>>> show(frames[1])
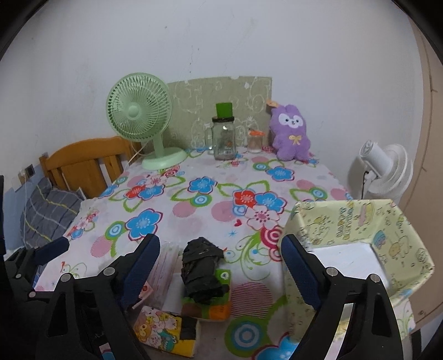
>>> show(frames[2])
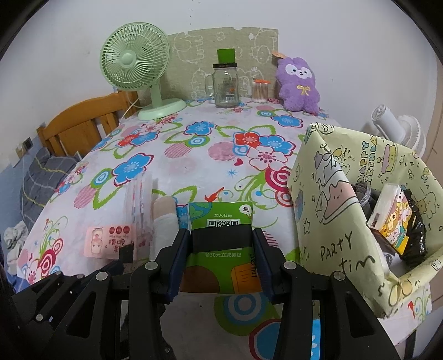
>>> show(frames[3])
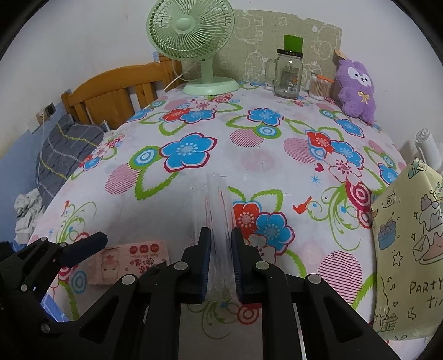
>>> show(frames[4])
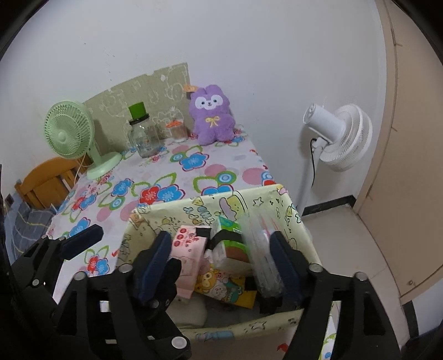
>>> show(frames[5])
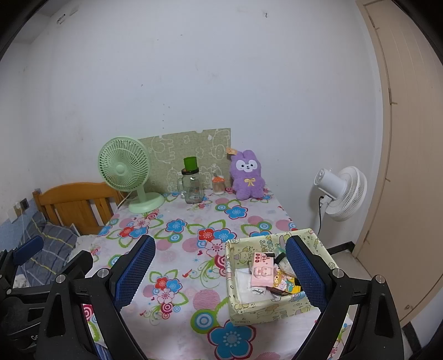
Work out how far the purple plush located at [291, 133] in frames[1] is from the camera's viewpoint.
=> I'd estimate 19.8 inches.
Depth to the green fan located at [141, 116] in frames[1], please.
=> Its depth is about 15.9 inches.
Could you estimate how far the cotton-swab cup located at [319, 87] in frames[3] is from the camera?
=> The depth is 14.9 inches.
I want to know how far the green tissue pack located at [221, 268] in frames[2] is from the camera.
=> Looks like 3.8 inches.
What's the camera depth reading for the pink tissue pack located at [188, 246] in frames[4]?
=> 7.1 inches from the camera.
